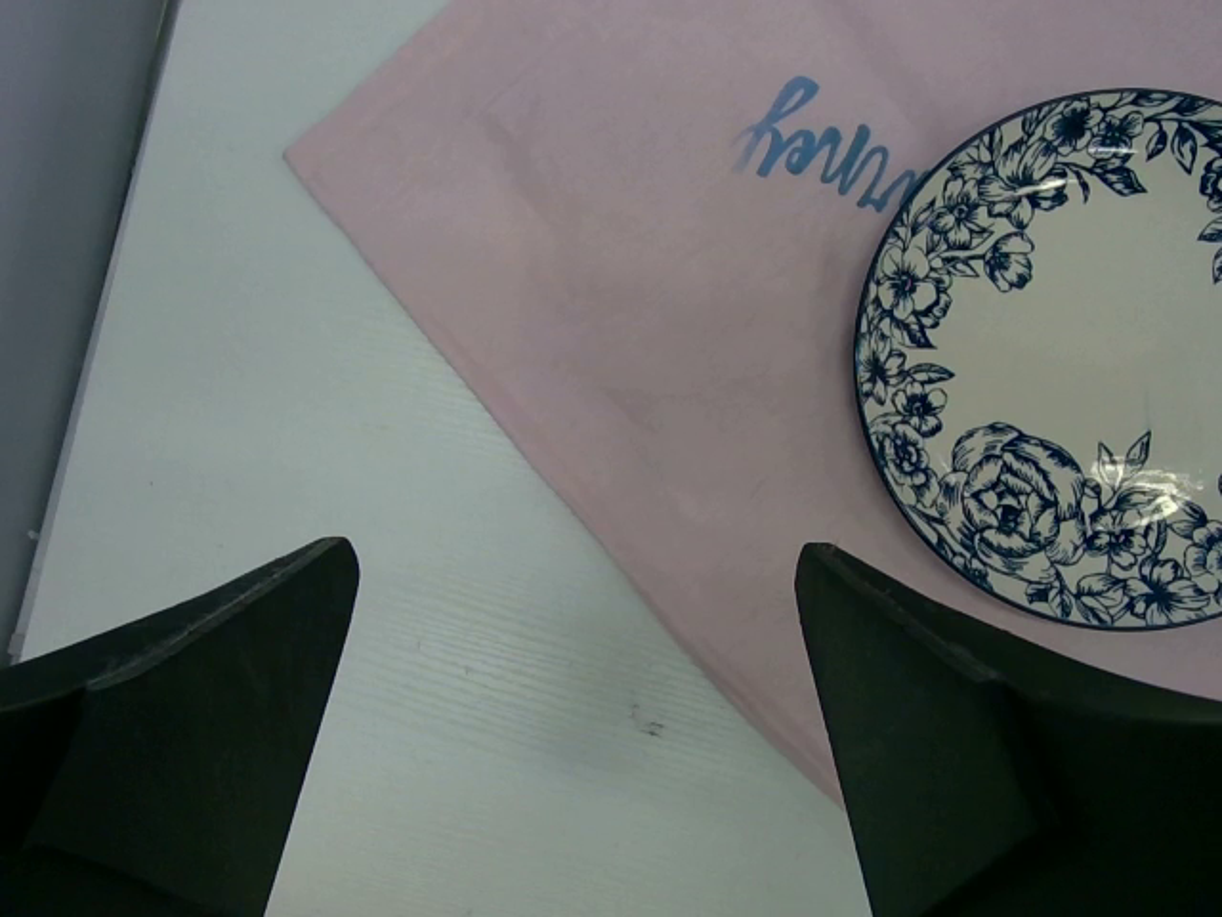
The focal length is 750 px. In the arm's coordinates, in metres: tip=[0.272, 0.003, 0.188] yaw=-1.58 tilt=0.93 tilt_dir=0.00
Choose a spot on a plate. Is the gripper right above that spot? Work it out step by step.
Plate: pixel (1037, 344)
Where the gripper would land: (596, 527)
Offset right in the picture ~ 0.186 m
Offset up in the picture ~ 0.078 m
Picture right, in the arm's axes = (cos(yaw), sin(yaw)) = (cos(-1.58), sin(-1.58)) = (-0.009, -1.000)
Picture up, in the arm's axes = (-sin(yaw), cos(yaw)) = (1.000, -0.009)
Move = offset right * picture right + offset up * picture up = 0.186 * (-0.009, -1.000) + 0.078 * (1.000, -0.009) = (0.076, -0.187) m
Target = tip + move = (0.272, 0.003) + (0.076, -0.187) = (0.348, -0.184) m
Length of the move = sqrt(0.076**2 + (-0.187)**2) = 0.202 m
Lined up (within 0.02 m)? 0.202 >= 0.02, so no
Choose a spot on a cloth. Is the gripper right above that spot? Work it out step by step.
Cloth: pixel (562, 180)
Where the gripper would land: (596, 527)
Offset right in the picture ~ -0.014 m
Offset up in the picture ~ 0.150 m
Picture right, in the arm's axes = (cos(yaw), sin(yaw)) = (cos(-1.58), sin(-1.58)) = (-0.009, -1.000)
Picture up, in the arm's axes = (-sin(yaw), cos(yaw)) = (1.000, -0.009)
Move = offset right * picture right + offset up * picture up = -0.014 * (-0.009, -1.000) + 0.150 * (1.000, -0.009) = (0.150, 0.013) m
Target = tip + move = (0.272, 0.003) + (0.150, 0.013) = (0.422, 0.016) m
Length of the move = sqrt(0.150**2 + 0.013**2) = 0.151 m
Lined up (within 0.02 m)? 0.151 >= 0.02, so no
